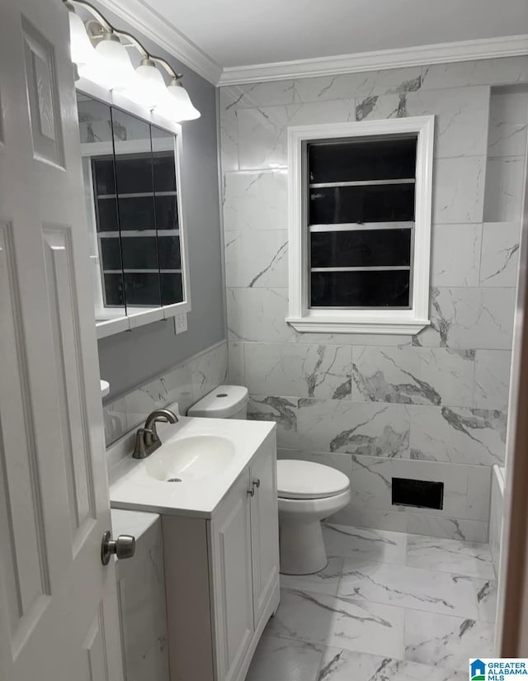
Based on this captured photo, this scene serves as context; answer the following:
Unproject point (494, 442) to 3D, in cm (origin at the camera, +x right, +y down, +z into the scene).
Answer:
(118, 52, 264)

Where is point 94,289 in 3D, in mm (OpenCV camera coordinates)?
(-548, -165, 1667)

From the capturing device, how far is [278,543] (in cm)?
231

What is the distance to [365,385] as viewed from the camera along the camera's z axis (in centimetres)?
280

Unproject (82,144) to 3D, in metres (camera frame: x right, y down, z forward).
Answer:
(-0.56, -0.60, 1.59)

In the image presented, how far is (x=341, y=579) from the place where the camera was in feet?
8.07

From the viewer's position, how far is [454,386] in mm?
2660

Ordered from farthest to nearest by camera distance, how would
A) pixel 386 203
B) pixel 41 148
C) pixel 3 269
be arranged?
pixel 386 203 → pixel 41 148 → pixel 3 269

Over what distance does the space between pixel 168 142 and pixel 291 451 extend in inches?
69.7

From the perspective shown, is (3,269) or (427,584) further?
(427,584)

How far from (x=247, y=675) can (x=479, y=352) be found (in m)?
1.78

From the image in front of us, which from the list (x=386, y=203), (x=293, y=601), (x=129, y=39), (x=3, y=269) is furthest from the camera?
(x=386, y=203)

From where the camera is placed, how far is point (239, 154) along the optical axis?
2.77 meters

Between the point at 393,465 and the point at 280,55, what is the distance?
2165mm

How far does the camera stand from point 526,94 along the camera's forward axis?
245 cm

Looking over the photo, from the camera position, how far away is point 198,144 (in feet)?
8.31

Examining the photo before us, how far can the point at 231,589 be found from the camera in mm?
1632

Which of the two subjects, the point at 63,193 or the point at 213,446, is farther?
the point at 213,446

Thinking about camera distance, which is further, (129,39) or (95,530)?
(129,39)

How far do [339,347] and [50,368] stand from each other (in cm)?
213

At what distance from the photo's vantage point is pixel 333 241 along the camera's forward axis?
9.33 ft

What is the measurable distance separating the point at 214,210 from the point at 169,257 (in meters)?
0.69

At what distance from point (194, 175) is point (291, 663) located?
7.02 feet
